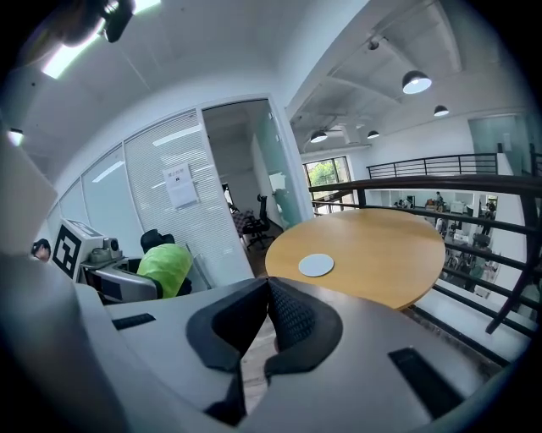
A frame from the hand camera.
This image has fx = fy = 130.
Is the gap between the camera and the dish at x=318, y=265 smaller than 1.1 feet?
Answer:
no
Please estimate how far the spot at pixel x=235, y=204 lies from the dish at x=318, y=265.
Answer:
13.6 feet
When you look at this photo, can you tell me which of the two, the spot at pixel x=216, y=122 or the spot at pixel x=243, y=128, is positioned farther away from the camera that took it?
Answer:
the spot at pixel x=243, y=128
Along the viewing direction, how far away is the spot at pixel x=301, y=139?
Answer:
14.7 feet
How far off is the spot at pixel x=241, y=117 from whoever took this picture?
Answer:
10.2 feet
